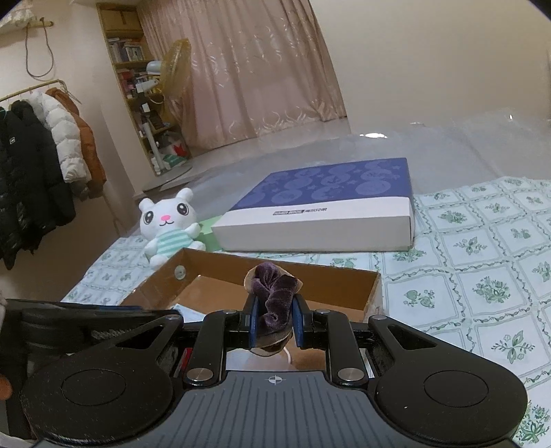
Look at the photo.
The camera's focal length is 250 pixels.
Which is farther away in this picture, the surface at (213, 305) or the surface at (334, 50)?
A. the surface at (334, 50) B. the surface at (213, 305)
A
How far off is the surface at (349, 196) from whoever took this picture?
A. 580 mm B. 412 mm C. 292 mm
B
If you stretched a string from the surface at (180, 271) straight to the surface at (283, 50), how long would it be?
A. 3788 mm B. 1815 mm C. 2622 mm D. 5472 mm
B
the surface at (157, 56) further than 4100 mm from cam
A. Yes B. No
B
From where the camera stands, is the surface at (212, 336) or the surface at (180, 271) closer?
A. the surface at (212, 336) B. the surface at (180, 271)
A
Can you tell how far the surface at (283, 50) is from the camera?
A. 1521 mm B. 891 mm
A
